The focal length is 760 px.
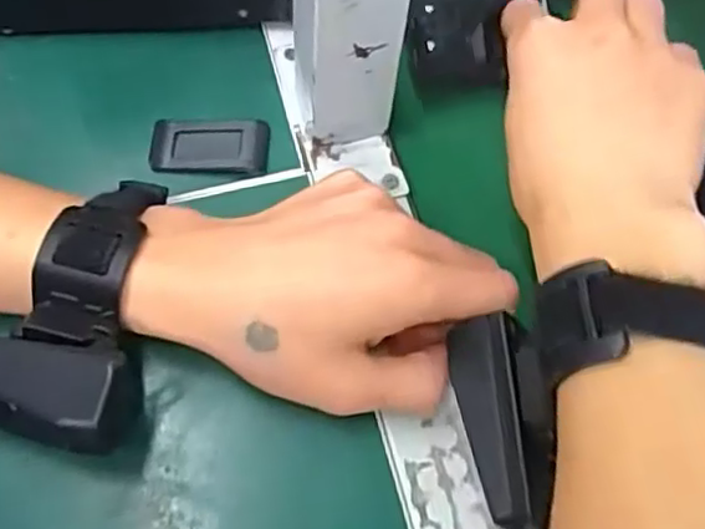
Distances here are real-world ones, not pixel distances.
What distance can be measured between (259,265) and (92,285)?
6.3 cm

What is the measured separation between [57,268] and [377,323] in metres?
0.122

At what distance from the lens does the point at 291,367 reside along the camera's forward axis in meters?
0.294

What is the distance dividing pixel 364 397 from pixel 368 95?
0.419 ft

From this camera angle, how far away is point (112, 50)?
0.384m

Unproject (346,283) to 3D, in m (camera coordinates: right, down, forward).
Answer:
(-0.003, 0.006, 0.281)

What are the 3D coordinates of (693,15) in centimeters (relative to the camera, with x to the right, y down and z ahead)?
(19.7, -14.4, 43.4)

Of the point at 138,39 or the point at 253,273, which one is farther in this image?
the point at 138,39

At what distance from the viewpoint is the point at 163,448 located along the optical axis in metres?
0.313

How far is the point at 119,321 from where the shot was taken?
0.295 metres

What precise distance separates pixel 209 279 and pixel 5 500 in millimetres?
133

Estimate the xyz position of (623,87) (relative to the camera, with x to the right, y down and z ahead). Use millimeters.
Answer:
(101, -67, 284)

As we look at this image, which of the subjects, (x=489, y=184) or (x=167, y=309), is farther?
(x=489, y=184)

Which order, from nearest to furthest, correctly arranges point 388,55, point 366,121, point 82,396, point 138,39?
point 82,396, point 388,55, point 366,121, point 138,39

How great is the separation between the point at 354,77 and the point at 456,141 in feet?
0.269

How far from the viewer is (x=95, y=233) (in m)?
0.289

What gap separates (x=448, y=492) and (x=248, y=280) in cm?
11.2

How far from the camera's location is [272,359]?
0.292 m

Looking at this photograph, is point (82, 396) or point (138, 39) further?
point (138, 39)

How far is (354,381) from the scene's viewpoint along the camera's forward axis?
11.67 inches

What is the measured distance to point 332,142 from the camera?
14.17 inches

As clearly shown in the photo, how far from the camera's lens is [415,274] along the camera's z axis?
282 mm

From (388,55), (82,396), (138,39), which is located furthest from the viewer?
(138,39)
